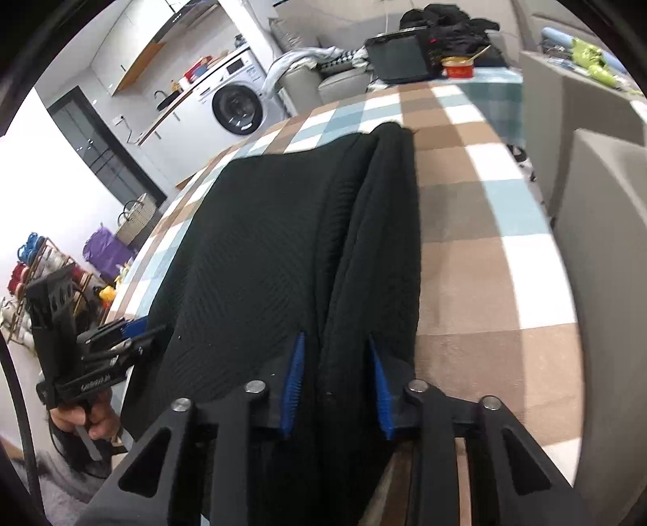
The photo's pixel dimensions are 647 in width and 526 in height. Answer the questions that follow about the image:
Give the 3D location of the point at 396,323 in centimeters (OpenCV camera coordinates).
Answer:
(3.4, 2.4, 12.9)

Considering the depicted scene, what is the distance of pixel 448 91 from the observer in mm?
319

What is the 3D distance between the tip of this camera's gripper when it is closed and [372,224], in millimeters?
76

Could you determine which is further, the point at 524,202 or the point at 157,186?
the point at 157,186

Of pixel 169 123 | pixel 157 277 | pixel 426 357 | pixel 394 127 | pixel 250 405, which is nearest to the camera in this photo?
pixel 250 405

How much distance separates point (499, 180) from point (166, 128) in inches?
116.54

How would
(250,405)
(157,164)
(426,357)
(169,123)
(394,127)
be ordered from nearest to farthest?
1. (250,405)
2. (426,357)
3. (394,127)
4. (169,123)
5. (157,164)

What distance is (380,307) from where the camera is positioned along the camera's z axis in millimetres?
129

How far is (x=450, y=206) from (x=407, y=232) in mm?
54

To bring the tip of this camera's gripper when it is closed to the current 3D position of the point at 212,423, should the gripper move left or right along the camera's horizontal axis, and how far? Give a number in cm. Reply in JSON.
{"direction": "left", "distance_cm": 4.0}

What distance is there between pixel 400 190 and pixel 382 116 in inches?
9.80

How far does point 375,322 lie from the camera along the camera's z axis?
0.12 m

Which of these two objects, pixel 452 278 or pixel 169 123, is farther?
pixel 169 123

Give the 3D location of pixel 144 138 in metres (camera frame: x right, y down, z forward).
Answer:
(-2.236, -1.654, 1.921)

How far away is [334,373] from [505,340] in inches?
3.74

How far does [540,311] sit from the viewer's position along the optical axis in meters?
0.11

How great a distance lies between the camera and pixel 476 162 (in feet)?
0.63

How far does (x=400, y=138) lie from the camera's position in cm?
20.6

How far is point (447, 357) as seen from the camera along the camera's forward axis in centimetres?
12.0

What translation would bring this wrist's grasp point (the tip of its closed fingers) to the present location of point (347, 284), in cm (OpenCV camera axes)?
(0.7, -3.3, 0.1)

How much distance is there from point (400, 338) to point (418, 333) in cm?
1.6

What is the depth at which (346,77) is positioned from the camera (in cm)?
114.0

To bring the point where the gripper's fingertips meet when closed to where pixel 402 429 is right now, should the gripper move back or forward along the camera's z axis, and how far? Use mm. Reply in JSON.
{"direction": "back", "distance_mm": 66}

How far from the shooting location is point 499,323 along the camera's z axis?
11.6cm

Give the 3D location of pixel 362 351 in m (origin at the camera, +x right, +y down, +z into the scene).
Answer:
(0.014, 0.035, 0.115)

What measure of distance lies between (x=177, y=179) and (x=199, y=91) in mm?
1370

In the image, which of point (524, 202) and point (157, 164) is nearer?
point (524, 202)
